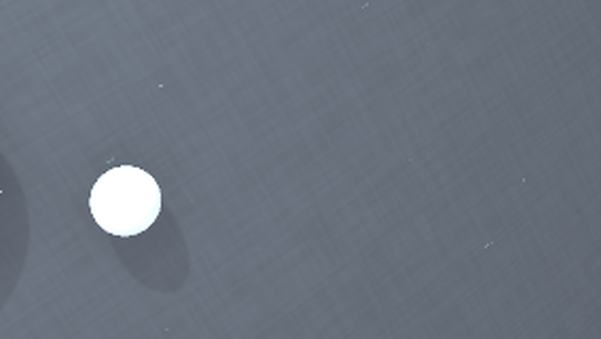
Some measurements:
When pixel (591, 56) and pixel (3, 49) are compared by camera distance, the farther is pixel (591, 56).
The ball at (125, 200) is at a depth of 431 millimetres.
The range from the camera to pixel (337, 58) is 514 millimetres.
Measured point to point, the ball at (125, 200) and pixel (337, 58) are 182 millimetres apart.
From the viewpoint of this photo, pixel (341, 1) is 511 millimetres away.
Taking depth into account, pixel (3, 49) and pixel (591, 56) are 449 millimetres apart.
